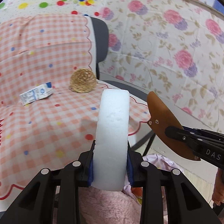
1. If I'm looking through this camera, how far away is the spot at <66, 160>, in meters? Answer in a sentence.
The spot at <66, 160> lies at roughly 0.15 meters from the camera.
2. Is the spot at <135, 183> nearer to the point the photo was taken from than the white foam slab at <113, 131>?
yes
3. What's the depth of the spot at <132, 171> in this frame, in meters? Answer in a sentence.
From where the picture was taken, the spot at <132, 171> is about 0.07 meters away.
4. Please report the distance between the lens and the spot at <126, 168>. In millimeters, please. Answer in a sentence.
Along the camera's viewing axis, the spot at <126, 168> is 87 millimeters out.
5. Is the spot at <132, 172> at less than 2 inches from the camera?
no
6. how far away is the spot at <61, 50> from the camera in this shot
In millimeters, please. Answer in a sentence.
Measured from the camera, the spot at <61, 50> is 339 millimeters away.
